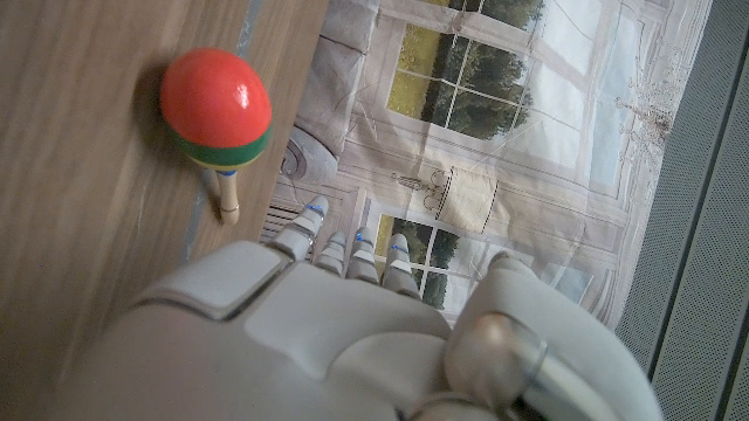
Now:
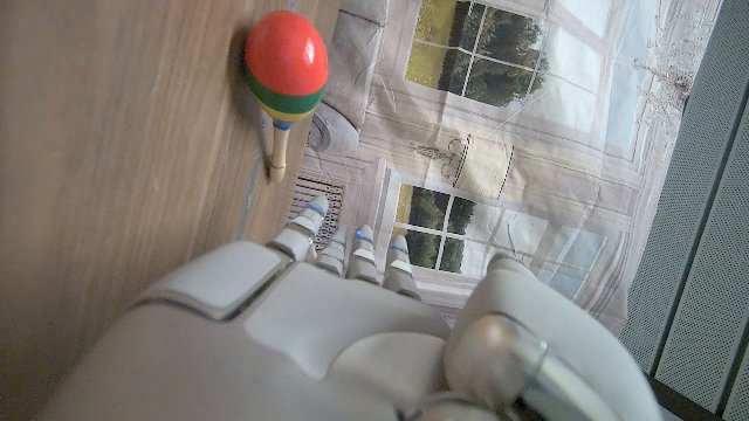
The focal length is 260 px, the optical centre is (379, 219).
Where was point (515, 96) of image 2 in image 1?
[499, 130]
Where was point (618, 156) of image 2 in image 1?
[603, 193]
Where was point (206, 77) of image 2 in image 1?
[88, 130]
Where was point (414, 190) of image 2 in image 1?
[396, 221]
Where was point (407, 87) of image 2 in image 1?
[389, 116]
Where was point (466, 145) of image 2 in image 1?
[449, 177]
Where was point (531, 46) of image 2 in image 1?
[515, 81]
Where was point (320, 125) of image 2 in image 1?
[296, 152]
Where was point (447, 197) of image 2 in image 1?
[430, 229]
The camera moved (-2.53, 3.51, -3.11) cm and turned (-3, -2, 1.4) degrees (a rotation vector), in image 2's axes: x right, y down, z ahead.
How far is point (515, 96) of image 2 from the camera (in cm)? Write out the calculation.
Match in image 1: (499, 130)
Lens distortion: small, but non-square pixels can throw off triangulation
Estimated depth ≈ 53.2 cm
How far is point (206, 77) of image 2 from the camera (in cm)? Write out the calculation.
Match in image 1: (88, 130)
Lens distortion: small, but non-square pixels can throw off triangulation
Estimated depth ≈ 14.5 cm
